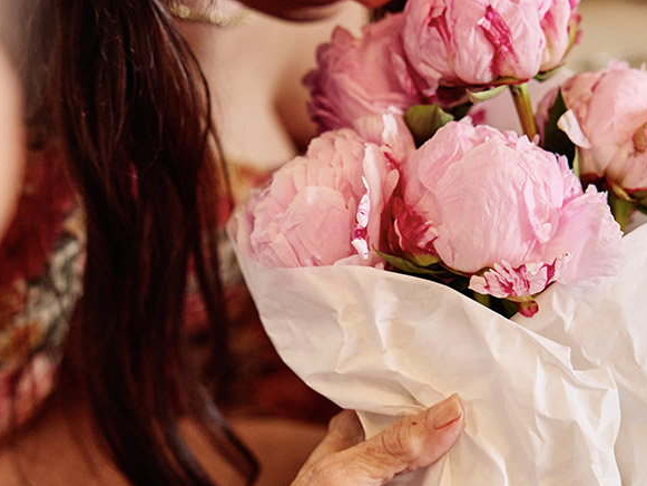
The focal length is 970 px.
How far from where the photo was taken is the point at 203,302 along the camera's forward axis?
34.1 inches

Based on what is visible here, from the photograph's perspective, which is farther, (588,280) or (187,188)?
(187,188)

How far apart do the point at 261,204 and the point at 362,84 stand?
12cm

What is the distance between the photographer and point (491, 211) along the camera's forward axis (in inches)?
18.3

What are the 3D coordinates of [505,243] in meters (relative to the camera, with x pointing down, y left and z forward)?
(0.00, -0.09, 0.47)

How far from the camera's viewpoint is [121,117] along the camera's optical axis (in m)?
0.65

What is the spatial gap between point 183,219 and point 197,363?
0.21 meters

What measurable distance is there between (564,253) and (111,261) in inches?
15.2

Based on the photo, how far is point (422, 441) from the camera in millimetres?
505

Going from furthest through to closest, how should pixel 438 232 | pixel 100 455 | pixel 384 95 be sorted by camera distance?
pixel 100 455
pixel 384 95
pixel 438 232

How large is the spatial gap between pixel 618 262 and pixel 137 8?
0.33 m

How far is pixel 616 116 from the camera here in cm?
53

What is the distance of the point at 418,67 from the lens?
1.85 ft

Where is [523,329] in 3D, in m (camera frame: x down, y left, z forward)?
(0.04, -0.10, 0.50)

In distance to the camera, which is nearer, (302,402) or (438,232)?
(438,232)

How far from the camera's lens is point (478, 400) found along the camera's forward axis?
0.52 metres

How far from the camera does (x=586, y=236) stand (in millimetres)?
484

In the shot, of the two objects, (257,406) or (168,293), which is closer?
(168,293)

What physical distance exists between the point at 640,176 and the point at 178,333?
415 millimetres

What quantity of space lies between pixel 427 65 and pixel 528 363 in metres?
0.18

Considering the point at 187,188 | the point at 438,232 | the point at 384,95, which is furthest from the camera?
the point at 187,188

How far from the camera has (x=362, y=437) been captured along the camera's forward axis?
0.59 metres

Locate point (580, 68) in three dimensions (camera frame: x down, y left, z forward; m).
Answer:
(-0.18, -0.27, 1.05)
